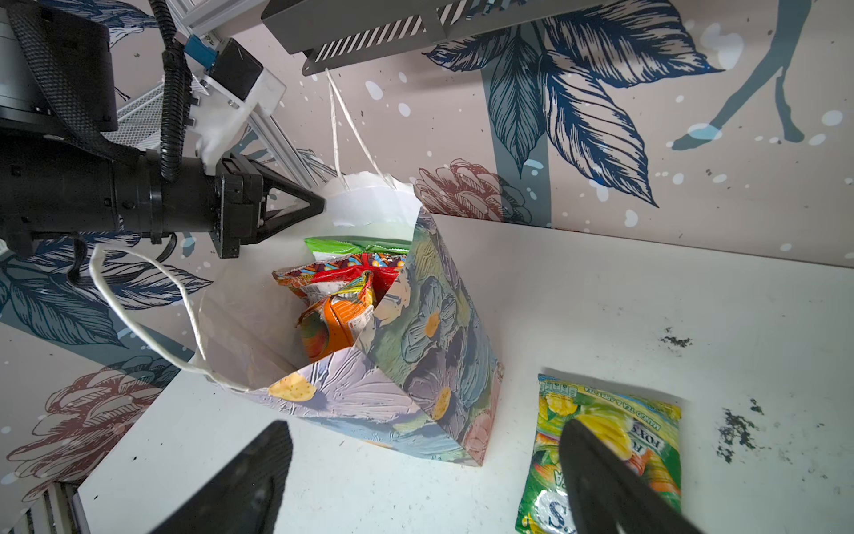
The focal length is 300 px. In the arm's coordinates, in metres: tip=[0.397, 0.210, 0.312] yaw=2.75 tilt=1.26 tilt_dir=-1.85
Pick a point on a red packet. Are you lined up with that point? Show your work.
Red packet: pixel (378, 274)
Spot straight below the gripper: (522, 532)
Gap right in the picture ~ -0.077 m
Gap up in the picture ~ 0.163 m
Picture right, in the arm's axes = (cos(yaw), sin(yaw)) = (cos(2.75), sin(2.75)) = (-0.924, 0.382)
Picture up, in the arm's axes = (-sin(yaw), cos(yaw)) = (-0.382, -0.924)
Move = gap right * picture right + gap up * picture up = -0.077 * (-0.924, 0.382) + 0.163 * (-0.382, -0.924) = (0.009, -0.180) m
Target = tip + move = (0.397, 0.210) + (0.009, -0.180) = (0.406, 0.030) m
Length of the move = sqrt(0.009**2 + (-0.180)**2) = 0.180 m
Lined up (within 0.02 m)? 0.180 >= 0.02, so no
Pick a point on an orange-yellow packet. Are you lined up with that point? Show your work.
Orange-yellow packet: pixel (333, 324)
Spot straight below the gripper: (522, 532)
Gap right in the picture ~ -0.139 m
Gap up in the picture ~ 0.142 m
Picture right, in the arm's axes = (cos(yaw), sin(yaw)) = (cos(2.75), sin(2.75)) = (-0.924, 0.382)
Picture up, in the arm's axes = (-sin(yaw), cos(yaw)) = (-0.382, -0.924)
Move = gap right * picture right + gap up * picture up = -0.139 * (-0.924, 0.382) + 0.142 * (-0.382, -0.924) = (0.074, -0.184) m
Target = tip + move = (0.397, 0.210) + (0.074, -0.184) = (0.471, 0.026) m
Length of the move = sqrt(0.074**2 + (-0.184)**2) = 0.198 m
Lined up (within 0.02 m)? 0.198 >= 0.02, so no
